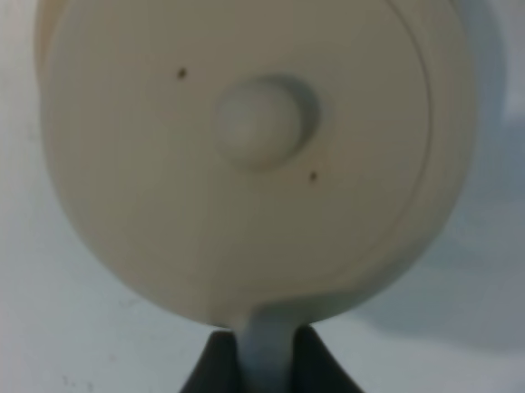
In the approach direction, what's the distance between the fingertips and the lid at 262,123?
Approximately 21 millimetres.
